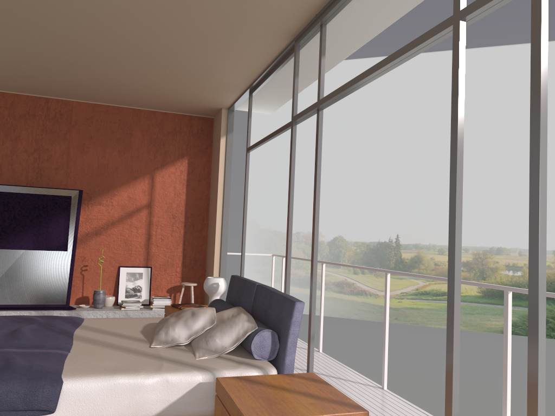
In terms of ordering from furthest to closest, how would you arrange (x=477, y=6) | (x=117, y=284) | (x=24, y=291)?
(x=117, y=284), (x=24, y=291), (x=477, y=6)

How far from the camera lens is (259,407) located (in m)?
2.13

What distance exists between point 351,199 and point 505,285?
7736mm

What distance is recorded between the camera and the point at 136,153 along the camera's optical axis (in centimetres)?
707

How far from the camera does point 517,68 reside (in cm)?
2118

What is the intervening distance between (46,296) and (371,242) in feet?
60.0

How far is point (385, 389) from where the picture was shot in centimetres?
407

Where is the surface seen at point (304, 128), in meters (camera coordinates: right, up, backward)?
(1.37, 4.07, -24.49)

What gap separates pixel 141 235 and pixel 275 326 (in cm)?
442

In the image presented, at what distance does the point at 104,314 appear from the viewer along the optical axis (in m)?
6.28

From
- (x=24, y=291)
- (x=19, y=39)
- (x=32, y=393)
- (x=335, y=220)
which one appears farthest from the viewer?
(x=335, y=220)

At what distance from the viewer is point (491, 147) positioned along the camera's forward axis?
2131cm

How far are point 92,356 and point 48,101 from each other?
16.4 ft

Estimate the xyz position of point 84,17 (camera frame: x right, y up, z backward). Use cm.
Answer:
(-168, 166, -418)

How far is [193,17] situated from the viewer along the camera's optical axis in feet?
13.4

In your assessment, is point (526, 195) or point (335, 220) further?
point (335, 220)

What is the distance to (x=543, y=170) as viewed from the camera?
1.83 metres

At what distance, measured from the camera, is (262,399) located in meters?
2.23

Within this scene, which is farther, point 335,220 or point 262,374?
point 335,220

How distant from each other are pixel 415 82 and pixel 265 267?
11664 mm

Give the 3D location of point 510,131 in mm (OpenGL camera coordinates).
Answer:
(10233, 3363, -21079)

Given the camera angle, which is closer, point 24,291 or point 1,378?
point 1,378

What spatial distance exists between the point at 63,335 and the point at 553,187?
70.8 feet
